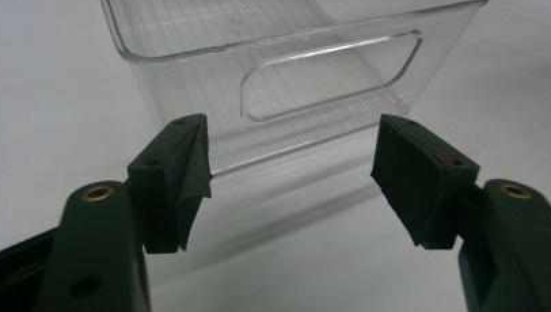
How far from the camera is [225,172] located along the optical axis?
15.9cm

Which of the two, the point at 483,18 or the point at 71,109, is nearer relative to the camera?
the point at 71,109

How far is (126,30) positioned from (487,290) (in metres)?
0.25

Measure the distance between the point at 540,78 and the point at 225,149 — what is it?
0.26 m

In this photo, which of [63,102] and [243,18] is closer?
[63,102]

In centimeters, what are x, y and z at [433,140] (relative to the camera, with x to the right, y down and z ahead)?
(4.8, -0.5, 8.8)

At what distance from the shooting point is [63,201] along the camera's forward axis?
0.14m

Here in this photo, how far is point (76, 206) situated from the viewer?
2.73 inches

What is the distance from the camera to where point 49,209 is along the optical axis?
0.460ft

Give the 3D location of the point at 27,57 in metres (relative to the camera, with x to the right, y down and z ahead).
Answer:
(-0.164, -0.065, 0.196)

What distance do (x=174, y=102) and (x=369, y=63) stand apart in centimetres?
16.9

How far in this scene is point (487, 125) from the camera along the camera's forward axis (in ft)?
0.65

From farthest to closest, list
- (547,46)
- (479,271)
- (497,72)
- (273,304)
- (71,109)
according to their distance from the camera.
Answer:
(547,46) → (497,72) → (71,109) → (273,304) → (479,271)

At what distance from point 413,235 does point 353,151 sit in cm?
9.1

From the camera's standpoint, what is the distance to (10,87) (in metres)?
0.18

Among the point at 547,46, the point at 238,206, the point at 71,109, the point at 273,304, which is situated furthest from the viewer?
the point at 547,46

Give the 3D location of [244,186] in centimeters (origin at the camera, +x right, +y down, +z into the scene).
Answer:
(-1.6, 1.6, 15.7)

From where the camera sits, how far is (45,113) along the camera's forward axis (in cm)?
17.1

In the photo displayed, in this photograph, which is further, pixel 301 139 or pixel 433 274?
pixel 301 139

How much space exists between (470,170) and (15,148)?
20.5cm

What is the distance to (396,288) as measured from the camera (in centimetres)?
13.5

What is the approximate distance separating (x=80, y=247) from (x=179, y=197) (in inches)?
1.09

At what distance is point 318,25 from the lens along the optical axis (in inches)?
9.62
